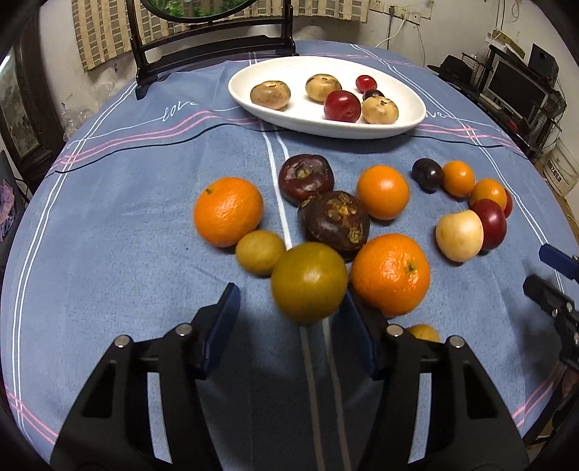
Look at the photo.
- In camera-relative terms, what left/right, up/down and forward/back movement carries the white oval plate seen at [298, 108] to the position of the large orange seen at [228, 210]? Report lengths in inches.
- 1.8 in left, 5.2 in down, 4.6 in back
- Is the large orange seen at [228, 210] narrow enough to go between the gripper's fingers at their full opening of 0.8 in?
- no
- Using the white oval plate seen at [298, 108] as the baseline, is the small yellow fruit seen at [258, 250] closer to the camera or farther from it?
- closer
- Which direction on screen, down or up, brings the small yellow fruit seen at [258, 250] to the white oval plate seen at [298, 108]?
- up
